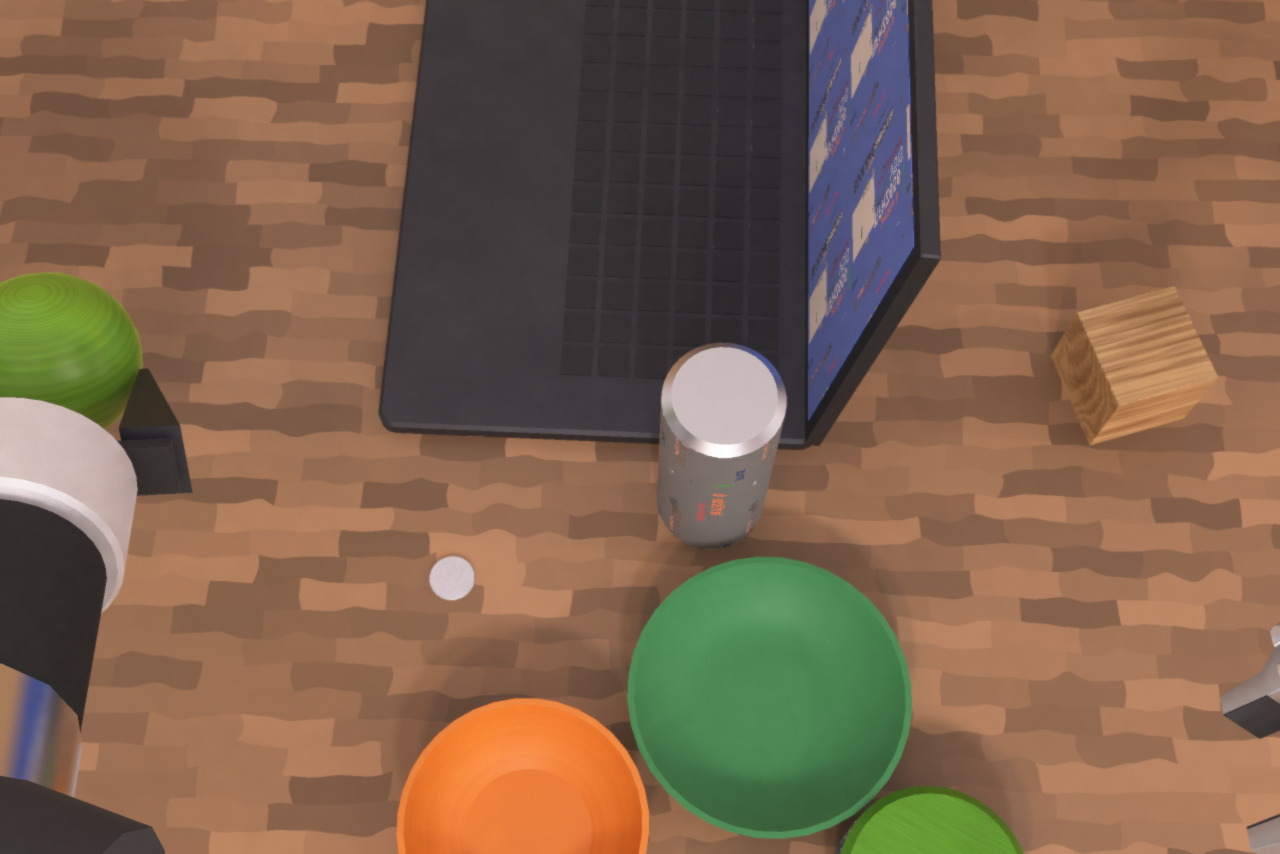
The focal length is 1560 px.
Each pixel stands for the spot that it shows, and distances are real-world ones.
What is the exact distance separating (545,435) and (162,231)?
24.1cm

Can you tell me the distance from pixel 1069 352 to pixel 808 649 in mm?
202

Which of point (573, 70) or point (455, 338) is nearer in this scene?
point (455, 338)

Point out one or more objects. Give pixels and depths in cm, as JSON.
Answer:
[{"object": "can", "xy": [718, 443], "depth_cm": 64.7}, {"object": "bowl", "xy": [769, 697], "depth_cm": 73.8}]

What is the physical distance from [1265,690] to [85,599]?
410 mm

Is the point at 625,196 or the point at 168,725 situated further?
the point at 625,196

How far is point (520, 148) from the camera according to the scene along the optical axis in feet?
2.77

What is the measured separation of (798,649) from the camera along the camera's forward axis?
747 millimetres

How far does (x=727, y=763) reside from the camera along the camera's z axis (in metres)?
0.73

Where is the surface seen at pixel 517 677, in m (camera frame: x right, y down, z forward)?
(-0.059, 0.120, 0.745)

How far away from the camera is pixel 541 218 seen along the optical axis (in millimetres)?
826

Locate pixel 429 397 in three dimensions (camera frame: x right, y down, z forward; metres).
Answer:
(-0.106, -0.015, 0.787)

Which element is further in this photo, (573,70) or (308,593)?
(573,70)

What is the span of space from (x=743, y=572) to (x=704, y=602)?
2.4cm

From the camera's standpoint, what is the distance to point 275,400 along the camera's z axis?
799 mm

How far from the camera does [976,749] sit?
733 mm

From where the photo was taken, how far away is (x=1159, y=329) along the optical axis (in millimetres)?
759

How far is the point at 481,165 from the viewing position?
839 mm
